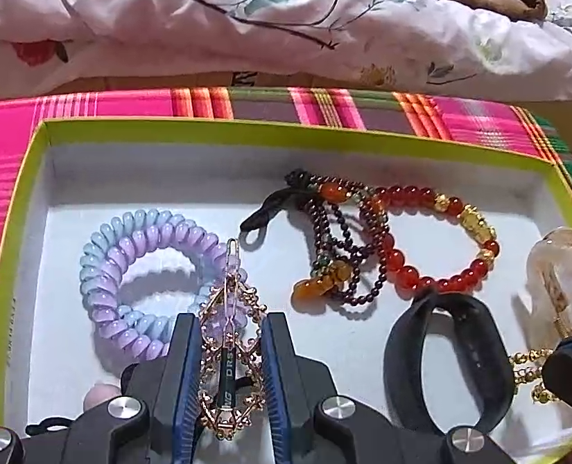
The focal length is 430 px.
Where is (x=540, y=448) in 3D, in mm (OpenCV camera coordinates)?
(121, 100, 153)

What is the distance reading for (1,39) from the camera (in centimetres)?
35.0

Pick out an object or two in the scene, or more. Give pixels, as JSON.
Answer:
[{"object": "dark bead string", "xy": [329, 243]}, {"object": "gold wire pendant", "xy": [232, 354]}, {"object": "purple spiral hair tie", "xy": [142, 264]}]

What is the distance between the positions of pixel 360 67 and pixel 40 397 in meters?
0.493

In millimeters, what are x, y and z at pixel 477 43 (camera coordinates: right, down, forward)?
(296, -275, 551)

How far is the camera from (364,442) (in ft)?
0.237

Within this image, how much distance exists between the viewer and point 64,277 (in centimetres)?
14.3

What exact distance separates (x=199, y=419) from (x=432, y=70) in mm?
546

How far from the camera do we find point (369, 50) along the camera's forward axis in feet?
1.592

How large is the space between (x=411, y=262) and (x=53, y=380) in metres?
0.157

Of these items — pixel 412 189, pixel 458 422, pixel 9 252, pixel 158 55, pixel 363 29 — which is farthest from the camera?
pixel 363 29

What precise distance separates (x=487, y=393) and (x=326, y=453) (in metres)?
0.116

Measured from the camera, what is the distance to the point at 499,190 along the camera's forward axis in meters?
0.229

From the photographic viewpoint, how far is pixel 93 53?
1.311 ft

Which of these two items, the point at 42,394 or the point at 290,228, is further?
the point at 290,228

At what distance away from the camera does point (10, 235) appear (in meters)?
0.116

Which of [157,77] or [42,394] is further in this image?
[157,77]

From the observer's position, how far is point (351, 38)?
0.468 m
